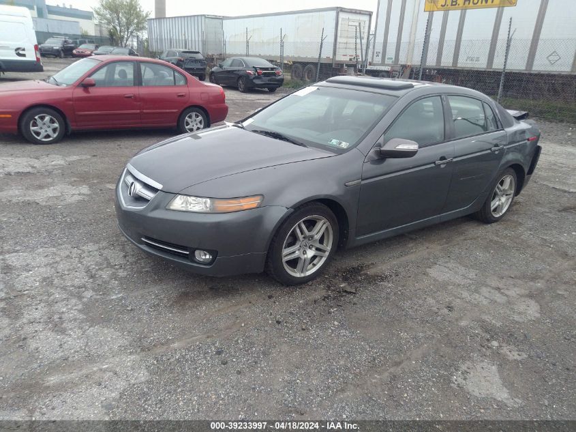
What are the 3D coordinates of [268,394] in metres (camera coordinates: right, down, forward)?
(-0.11, 0.99, 2.48)

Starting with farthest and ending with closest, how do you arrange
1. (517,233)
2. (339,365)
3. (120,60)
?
(120,60)
(517,233)
(339,365)

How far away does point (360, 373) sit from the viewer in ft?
8.84

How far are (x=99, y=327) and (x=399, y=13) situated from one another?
679 inches

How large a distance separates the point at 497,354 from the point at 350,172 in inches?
65.6

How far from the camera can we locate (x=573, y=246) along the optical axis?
4.79 m

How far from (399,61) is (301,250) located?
51.7ft

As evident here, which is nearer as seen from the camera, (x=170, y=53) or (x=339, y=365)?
(x=339, y=365)

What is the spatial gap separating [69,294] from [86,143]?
5365 millimetres

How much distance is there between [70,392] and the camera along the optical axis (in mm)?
2404

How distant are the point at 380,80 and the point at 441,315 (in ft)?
7.86

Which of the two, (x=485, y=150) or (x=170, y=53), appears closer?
(x=485, y=150)

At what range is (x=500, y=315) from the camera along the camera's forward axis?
340cm

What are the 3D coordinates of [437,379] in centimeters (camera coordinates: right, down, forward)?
(90, 98, 270)

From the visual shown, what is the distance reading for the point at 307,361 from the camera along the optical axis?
276 cm

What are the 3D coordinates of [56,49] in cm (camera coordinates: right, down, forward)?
(-1808, -1301, 3509)

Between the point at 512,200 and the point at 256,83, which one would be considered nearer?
the point at 512,200

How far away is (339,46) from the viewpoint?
69.2 ft

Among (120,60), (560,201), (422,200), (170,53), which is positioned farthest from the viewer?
(170,53)

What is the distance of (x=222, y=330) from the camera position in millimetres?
3010

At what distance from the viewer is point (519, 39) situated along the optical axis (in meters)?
13.7

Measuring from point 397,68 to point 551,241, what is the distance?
46.9ft

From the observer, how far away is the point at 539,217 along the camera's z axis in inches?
221
